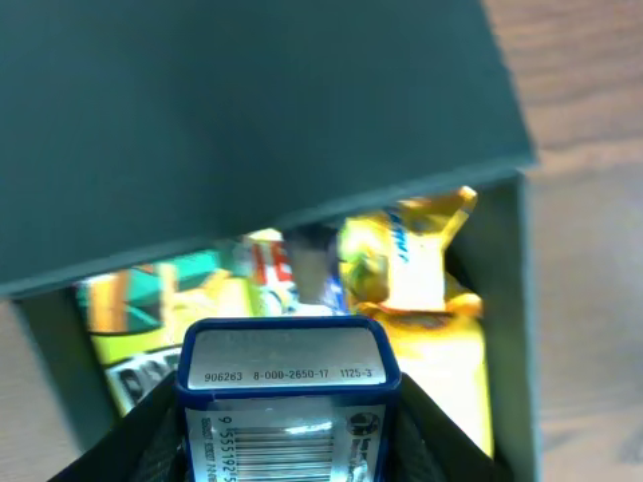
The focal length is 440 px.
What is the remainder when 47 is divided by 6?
The remainder is 5.

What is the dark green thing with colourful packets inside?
An open box

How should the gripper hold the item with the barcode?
Gently, by its sides

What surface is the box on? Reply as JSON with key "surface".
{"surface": "wood-look surface"}

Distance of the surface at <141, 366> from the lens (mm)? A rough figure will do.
191 millimeters.

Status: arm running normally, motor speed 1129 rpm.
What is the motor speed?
1129 rpm

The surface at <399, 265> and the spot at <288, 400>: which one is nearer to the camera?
The spot at <288, 400>.

